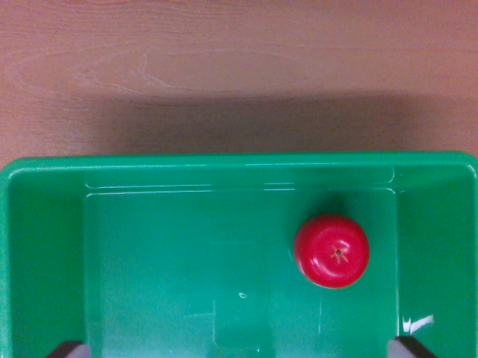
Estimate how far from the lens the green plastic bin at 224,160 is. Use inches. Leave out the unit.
14.8
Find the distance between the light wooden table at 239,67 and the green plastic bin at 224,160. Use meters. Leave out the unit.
0.169
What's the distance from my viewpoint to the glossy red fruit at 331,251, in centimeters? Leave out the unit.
43.7
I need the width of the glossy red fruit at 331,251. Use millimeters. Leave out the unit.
72
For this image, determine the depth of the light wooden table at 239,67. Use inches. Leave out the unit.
19.8
